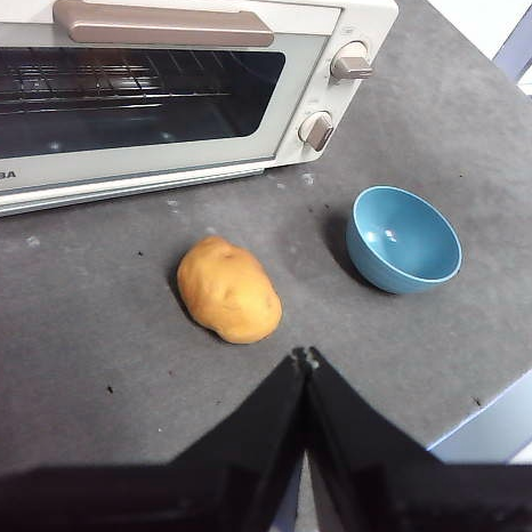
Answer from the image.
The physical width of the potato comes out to 6.8 cm.
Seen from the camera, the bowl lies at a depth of 56.1 cm.
